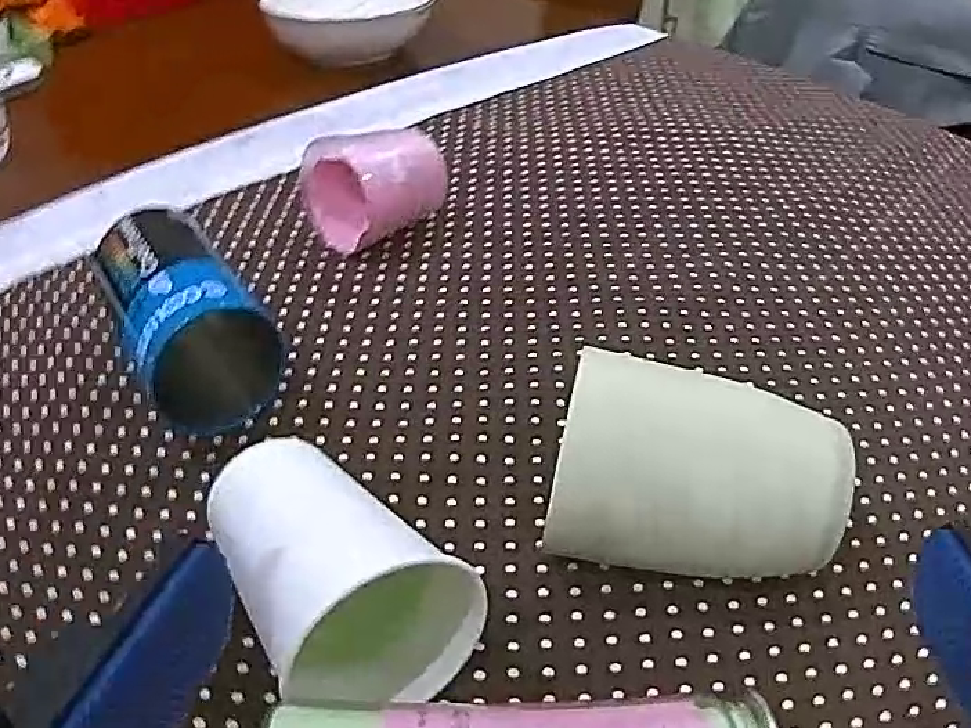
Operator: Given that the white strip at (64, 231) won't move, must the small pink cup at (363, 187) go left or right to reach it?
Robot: left
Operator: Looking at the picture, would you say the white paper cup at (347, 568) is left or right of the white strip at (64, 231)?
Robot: right
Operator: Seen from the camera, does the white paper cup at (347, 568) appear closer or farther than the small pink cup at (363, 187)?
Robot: closer
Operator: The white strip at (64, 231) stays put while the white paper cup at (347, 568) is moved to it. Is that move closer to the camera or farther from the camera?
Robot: farther
